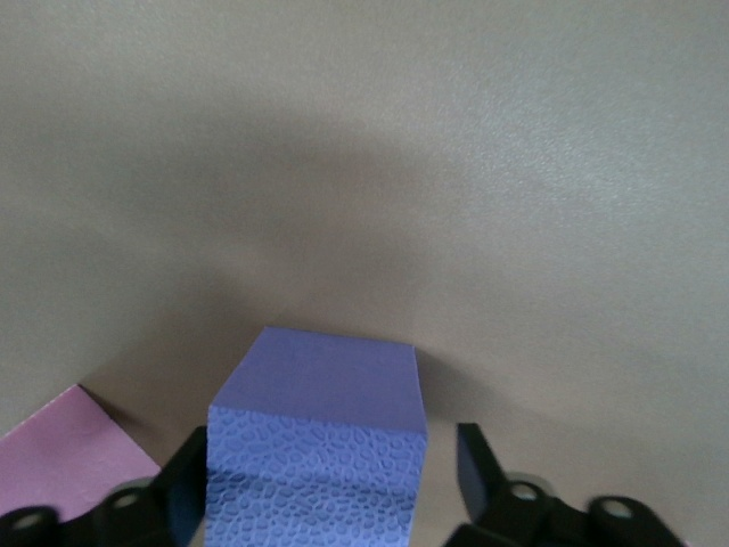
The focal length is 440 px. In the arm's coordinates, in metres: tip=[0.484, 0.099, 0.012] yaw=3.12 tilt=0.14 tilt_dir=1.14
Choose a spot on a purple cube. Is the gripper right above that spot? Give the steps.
Purple cube: at (320, 440)
Spot straight below the gripper: (338, 435)
Error right in the image ≈ 0.000 m
Error up in the image ≈ 0.023 m
Image right, in the arm's axes = (cos(yaw), sin(yaw)) = (cos(3.12), sin(3.12)) = (-1.000, 0.022)
Image up, in the arm's axes = (-sin(yaw), cos(yaw)) = (-0.022, -1.000)
Move = error right · image right + error up · image up = 0.000 · (-1.000, 0.022) + 0.023 · (-0.022, -1.000) = (-0.001, -0.023) m
Goal = tip + move = (0.484, 0.099) + (-0.001, -0.023) = (0.483, 0.076) m
Distance to move = √((-0.001)² + (-0.023)²) = 0.023 m
Lined up (within 0.02 m)? 0.023 ≥ 0.02, so no
